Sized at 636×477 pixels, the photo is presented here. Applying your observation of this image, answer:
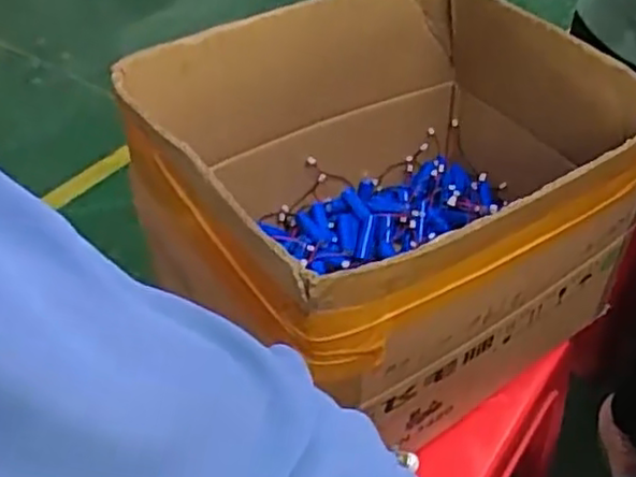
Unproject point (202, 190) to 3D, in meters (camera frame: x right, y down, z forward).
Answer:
(-0.075, -0.033, 0.520)

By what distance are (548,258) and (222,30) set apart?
328mm

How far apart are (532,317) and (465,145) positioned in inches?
11.71

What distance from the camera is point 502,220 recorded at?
46.4 centimetres

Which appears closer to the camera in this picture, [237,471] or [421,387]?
[237,471]

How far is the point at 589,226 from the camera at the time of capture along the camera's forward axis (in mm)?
555

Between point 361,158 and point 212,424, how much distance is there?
1.828 ft

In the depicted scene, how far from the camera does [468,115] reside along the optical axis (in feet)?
2.640

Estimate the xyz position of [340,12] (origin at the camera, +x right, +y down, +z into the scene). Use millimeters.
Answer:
(21, -204, 657)

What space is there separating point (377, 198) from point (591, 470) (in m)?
0.588

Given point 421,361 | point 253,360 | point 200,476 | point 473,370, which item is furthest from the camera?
point 473,370

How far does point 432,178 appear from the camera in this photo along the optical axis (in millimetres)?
816

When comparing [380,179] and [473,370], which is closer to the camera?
[473,370]

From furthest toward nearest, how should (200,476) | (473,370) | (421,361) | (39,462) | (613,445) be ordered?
(613,445), (473,370), (421,361), (200,476), (39,462)

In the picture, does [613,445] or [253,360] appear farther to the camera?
[613,445]

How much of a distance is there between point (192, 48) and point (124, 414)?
44.4 centimetres

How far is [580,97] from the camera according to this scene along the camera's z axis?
647mm

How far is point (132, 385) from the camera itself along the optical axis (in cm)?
24.2

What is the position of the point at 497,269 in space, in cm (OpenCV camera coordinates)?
(12.7, 2.2, 50.3)

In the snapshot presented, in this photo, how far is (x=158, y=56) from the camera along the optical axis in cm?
61.8

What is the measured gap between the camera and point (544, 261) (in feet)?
1.784

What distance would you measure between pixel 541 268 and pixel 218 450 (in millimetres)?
341

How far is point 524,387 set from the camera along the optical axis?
69.0 cm
